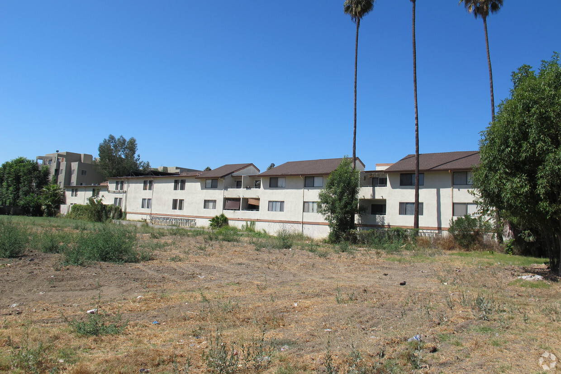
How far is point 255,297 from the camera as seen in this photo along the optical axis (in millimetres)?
9695

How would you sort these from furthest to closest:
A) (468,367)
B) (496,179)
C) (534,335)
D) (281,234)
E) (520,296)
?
(281,234) → (496,179) → (520,296) → (534,335) → (468,367)

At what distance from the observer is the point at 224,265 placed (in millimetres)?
15539

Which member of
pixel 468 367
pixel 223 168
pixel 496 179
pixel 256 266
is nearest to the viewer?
pixel 468 367

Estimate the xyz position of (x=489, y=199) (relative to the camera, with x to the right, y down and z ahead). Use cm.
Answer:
(870, 53, 1430)

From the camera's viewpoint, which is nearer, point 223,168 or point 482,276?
point 482,276

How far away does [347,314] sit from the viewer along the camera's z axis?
8086 mm

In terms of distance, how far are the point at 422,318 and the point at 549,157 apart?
8.23 meters

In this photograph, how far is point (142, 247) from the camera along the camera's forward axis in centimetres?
1902

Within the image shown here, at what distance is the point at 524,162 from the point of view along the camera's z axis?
13.1 metres

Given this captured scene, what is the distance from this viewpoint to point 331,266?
669 inches

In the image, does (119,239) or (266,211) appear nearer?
(119,239)

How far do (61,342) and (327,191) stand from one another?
27952 millimetres

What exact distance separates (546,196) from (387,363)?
1096cm

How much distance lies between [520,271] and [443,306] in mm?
9062

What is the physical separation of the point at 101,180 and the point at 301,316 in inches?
3169

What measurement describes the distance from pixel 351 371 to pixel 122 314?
5.35 meters

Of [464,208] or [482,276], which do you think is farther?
[464,208]

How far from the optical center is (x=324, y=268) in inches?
639

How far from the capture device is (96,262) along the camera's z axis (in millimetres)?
13695

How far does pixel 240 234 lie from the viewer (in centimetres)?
3475

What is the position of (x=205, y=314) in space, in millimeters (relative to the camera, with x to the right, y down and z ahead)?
(-1677, 2867, 7688)

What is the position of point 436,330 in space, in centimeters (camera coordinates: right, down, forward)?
(320, 296, 705)
